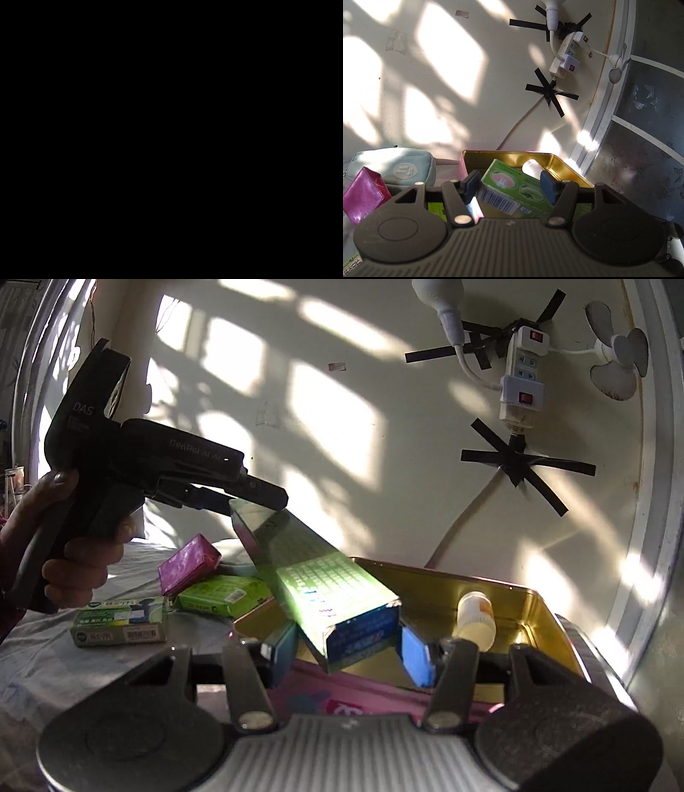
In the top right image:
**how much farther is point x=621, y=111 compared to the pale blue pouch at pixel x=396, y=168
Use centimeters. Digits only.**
28.1

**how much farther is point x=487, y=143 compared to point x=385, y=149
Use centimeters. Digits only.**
19.3

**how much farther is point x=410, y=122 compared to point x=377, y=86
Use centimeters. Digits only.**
7.6

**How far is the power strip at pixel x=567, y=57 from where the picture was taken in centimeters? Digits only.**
35.8

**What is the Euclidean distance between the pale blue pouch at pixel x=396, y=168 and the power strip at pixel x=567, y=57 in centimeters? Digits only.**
46.5

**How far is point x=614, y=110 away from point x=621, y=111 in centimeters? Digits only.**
3.4

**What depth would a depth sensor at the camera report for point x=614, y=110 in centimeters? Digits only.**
54.3

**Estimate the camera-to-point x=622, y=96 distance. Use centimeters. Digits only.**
51.2

